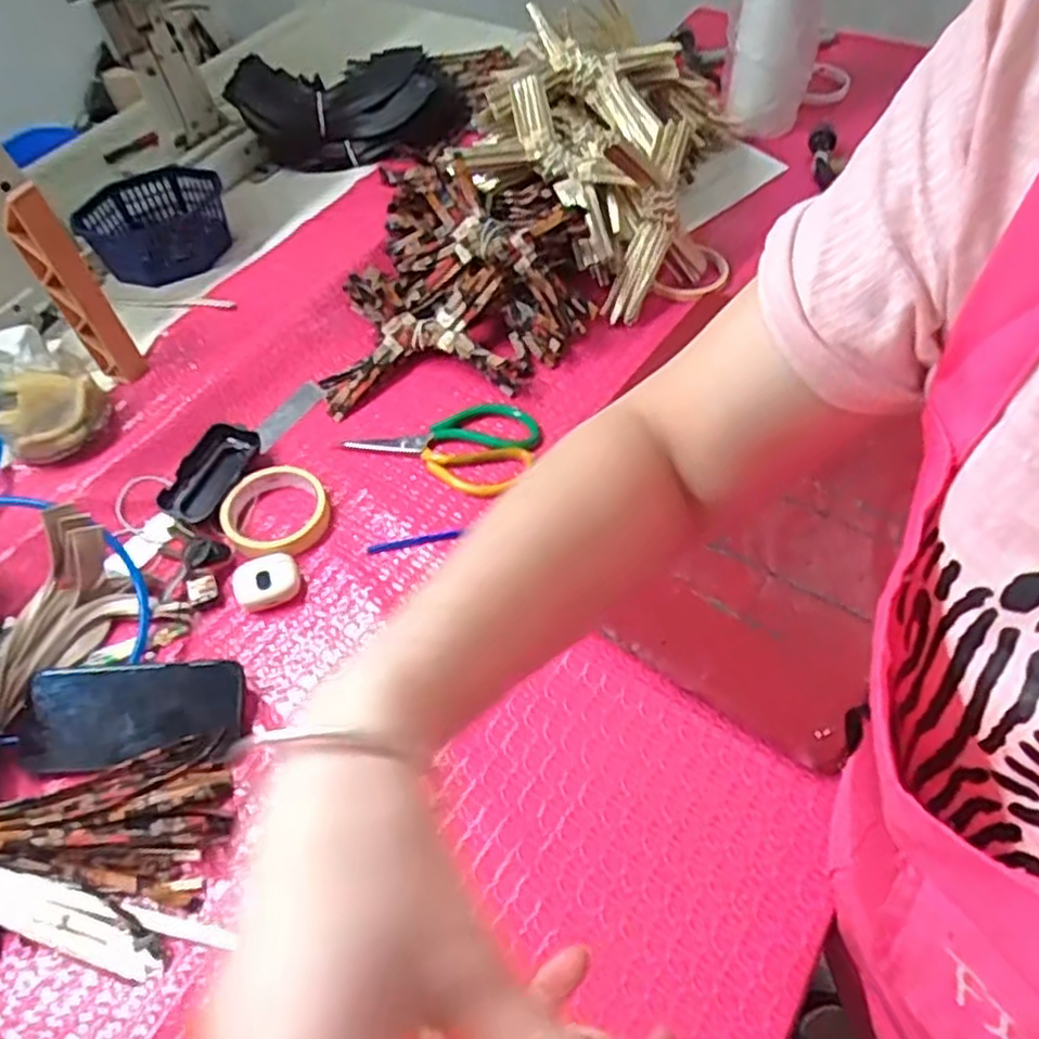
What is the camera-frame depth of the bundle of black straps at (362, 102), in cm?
94.5
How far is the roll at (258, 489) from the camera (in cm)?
70.4
